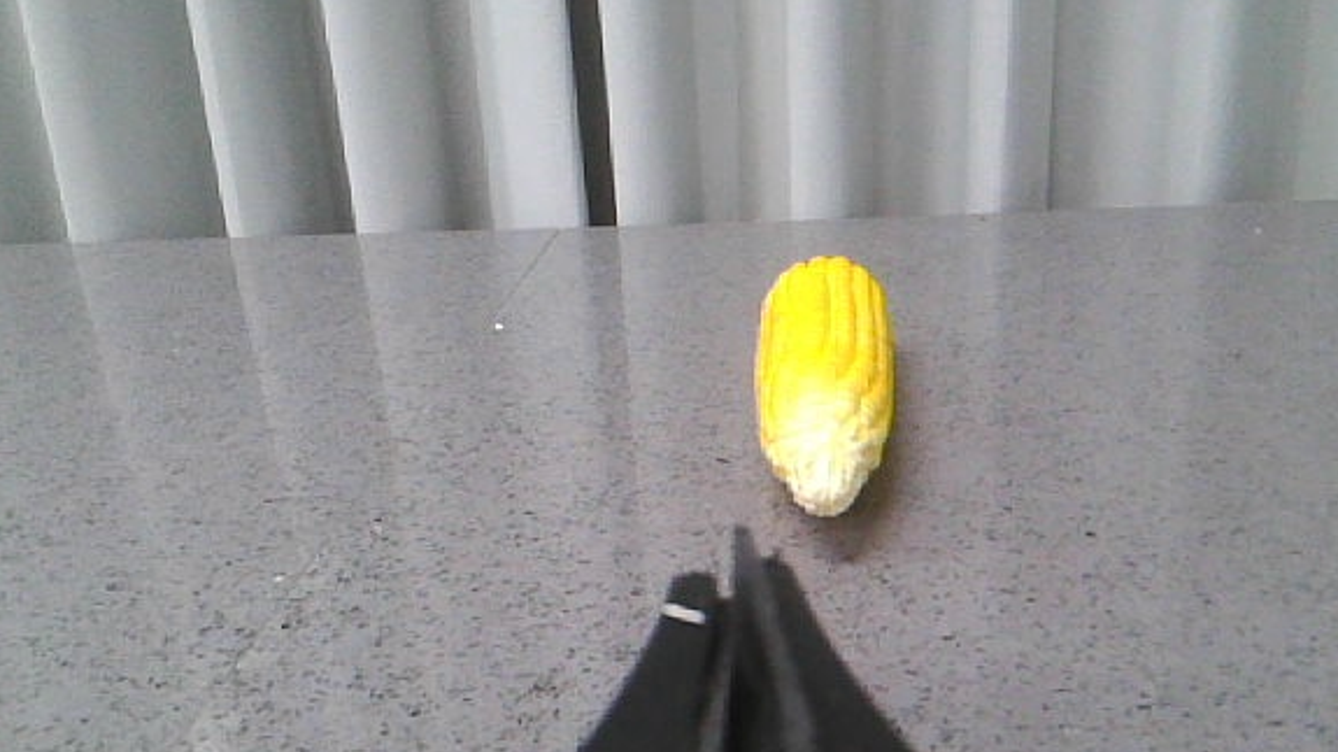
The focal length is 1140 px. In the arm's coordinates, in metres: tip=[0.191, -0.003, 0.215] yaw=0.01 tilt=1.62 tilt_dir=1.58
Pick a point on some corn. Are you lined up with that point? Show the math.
Corn: at (829, 376)
Spot straight below the gripper: below the picture
Offset right in the picture ≈ 0.027 m
Offset up in the picture ≈ 0.246 m
Picture right, in the arm's axes = (cos(yaw), sin(yaw)) = (cos(0.01), sin(0.01)) = (1.000, 0.010)
Picture up, in the arm's axes = (-sin(yaw), cos(yaw)) = (-0.010, 1.000)
Move = offset right × picture right + offset up × picture up = 0.027 × (1.000, 0.010) + 0.246 × (-0.010, 1.000) = (0.025, 0.246) m
New position = tip + move = (0.191, -0.003) + (0.025, 0.246) = (0.216, 0.243) m
Length of the move = √(0.025² + 0.246²) = 0.247 m
Lined up (within 0.02 m)? 0.247 ≥ 0.02, so no
